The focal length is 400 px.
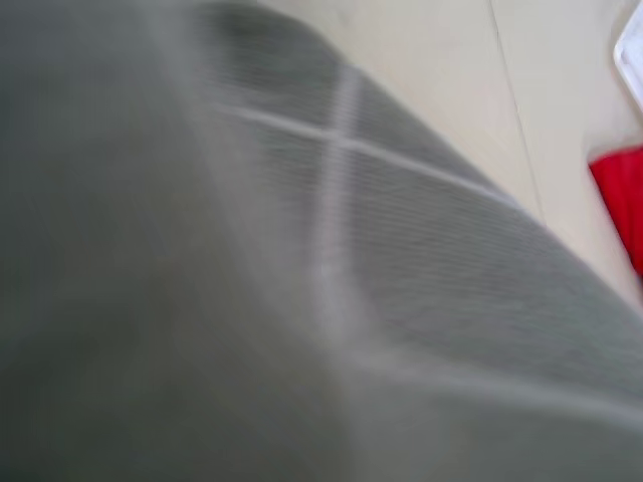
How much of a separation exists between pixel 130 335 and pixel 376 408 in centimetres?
5.8

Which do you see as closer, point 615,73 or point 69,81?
point 69,81

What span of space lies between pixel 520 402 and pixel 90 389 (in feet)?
0.357

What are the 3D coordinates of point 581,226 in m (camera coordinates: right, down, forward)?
(0.197, -0.010, 0.289)

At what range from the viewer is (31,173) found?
0.321 ft

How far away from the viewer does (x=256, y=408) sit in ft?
0.273

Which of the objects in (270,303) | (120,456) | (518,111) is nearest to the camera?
(120,456)

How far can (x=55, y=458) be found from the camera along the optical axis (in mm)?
68

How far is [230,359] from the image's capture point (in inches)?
3.43

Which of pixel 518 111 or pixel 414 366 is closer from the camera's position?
pixel 414 366

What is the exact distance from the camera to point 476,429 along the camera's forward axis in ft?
0.328

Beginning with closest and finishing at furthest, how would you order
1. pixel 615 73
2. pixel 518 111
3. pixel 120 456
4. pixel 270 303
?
1. pixel 120 456
2. pixel 270 303
3. pixel 518 111
4. pixel 615 73

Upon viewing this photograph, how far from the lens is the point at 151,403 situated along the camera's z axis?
0.076m

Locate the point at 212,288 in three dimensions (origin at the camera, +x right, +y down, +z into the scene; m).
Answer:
(-0.024, 0.011, 0.093)

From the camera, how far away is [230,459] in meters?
0.075

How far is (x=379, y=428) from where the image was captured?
0.091 meters

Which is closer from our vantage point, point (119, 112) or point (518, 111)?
point (119, 112)

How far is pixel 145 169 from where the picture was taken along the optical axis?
0.314 feet

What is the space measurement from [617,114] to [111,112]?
44.0 centimetres

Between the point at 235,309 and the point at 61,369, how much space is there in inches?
1.42

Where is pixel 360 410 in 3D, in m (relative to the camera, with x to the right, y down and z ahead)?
(0.011, 0.040, 0.092)

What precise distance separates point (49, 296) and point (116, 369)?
0.021 meters
